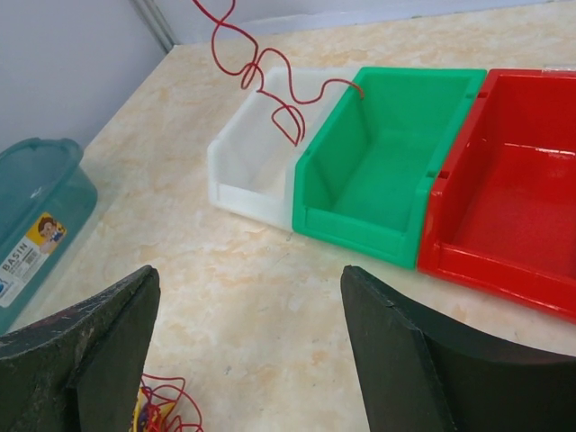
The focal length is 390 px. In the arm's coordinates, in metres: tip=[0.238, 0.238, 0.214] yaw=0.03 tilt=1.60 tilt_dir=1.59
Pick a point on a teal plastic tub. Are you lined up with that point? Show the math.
Teal plastic tub: pixel (369, 164)
Spot straight below the gripper: (362, 414)
Offset right in the image ~ 0.053 m
Offset up in the image ~ 0.243 m
Image right, in the arm's axes = (cos(yaw), sin(yaw)) = (cos(0.03), sin(0.03)) = (1.000, 0.030)
Image up, in the arm's axes = (-sin(yaw), cos(yaw)) = (-0.030, 1.000)
Move = offset right * image right + offset up * image up = 0.053 * (1.000, 0.030) + 0.243 * (-0.030, 1.000) = (0.046, 0.245) m
Goal = tip + move = (0.238, 0.238) + (0.046, 0.245) = (0.284, 0.483) m
Length of the move = sqrt(0.046**2 + 0.245**2) = 0.249 m
Lined up (within 0.02 m)? 0.249 >= 0.02, so no
